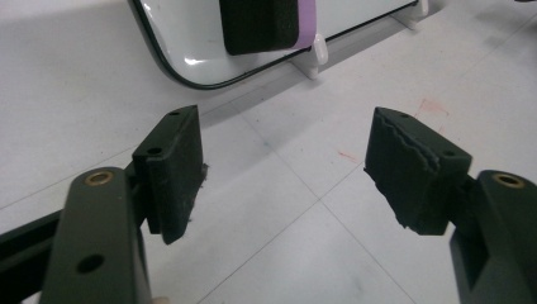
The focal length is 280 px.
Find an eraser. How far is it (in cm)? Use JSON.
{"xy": [261, 23], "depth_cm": 14.1}
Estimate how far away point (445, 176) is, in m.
0.077
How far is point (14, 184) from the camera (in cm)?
14.0
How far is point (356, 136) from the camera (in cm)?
20.7
